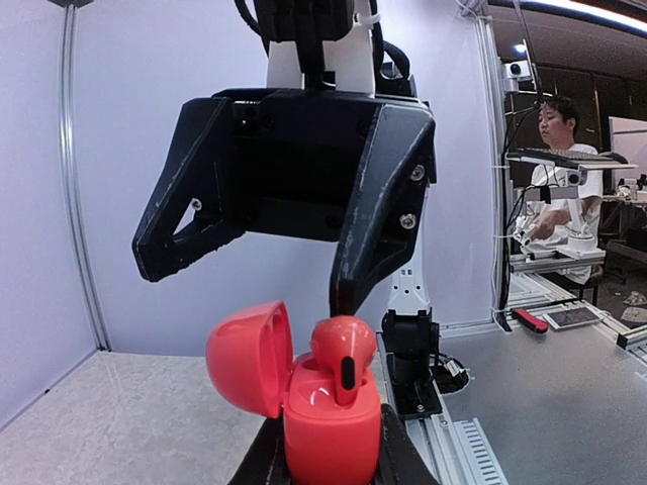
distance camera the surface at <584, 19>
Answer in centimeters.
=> 284.8cm
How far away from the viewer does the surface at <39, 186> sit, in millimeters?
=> 647mm
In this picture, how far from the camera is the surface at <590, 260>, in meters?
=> 1.081m
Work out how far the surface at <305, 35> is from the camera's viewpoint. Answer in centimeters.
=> 11.7cm
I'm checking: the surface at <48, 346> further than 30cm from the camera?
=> Yes
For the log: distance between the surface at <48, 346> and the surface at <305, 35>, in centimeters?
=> 87.5cm
